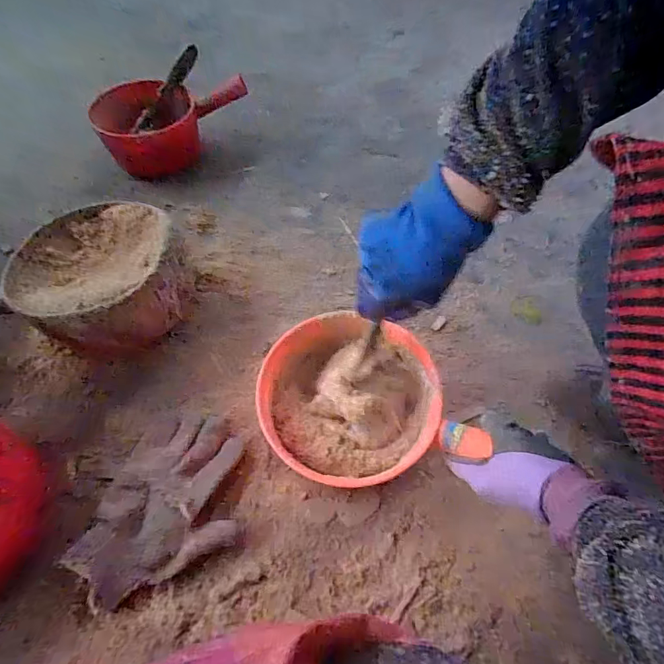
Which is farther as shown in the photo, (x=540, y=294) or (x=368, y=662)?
(x=540, y=294)

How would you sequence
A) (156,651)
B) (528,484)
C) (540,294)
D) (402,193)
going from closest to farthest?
(528,484)
(156,651)
(540,294)
(402,193)

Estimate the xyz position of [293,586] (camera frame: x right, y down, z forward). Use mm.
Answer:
(-40, 261, 435)

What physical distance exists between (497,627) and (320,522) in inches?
7.87

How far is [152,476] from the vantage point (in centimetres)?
47.6

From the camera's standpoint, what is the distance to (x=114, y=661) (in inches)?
15.94

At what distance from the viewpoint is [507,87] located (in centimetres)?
25.8

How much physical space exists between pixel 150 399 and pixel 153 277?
0.162 meters

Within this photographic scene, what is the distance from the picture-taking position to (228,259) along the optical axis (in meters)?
0.664

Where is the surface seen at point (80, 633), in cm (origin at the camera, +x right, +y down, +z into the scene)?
(-24.6, 29.4, 42.0)

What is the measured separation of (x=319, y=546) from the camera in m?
0.456

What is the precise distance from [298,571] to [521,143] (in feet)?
1.468

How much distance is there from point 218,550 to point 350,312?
0.292m

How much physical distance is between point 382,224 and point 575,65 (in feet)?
0.543

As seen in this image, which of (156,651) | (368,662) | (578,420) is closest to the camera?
(368,662)

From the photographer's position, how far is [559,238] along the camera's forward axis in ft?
2.229

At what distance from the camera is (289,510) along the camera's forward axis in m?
0.475

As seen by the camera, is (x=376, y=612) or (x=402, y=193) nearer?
(x=376, y=612)

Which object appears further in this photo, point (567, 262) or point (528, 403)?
point (567, 262)

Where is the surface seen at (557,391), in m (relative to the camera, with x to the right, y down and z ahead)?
(0.293, 0.076, 0.528)

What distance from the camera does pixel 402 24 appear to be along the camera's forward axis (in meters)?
1.246

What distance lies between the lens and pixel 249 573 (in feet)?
1.445

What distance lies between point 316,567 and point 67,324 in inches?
15.57
